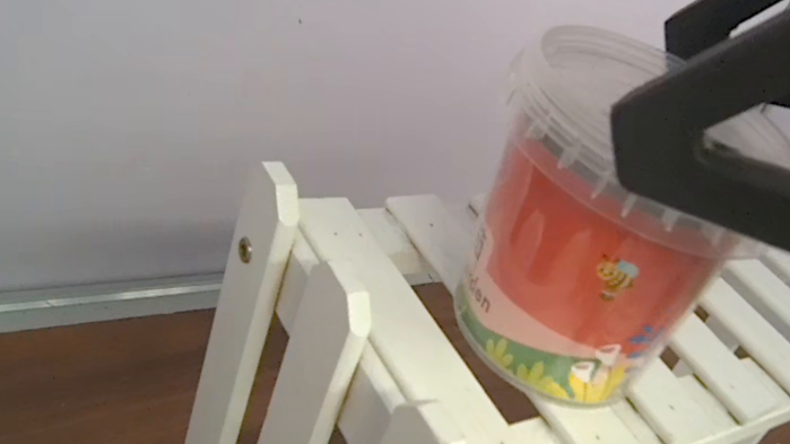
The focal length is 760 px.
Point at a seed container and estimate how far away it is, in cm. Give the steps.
Pixel: (589, 244)
Opposite edges: (487, 194), (740, 258)
Span in pixels = sqrt((740 - 487)^2 + (258 - 194)^2) = 261 px
True span ≈ 5.4 cm
Distance from the camera = focal length * true span / span in pixels = 760 * 5.4 / 261 = 15.7 cm
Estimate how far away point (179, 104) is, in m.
0.523
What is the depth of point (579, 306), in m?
0.158
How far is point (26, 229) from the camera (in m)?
0.524
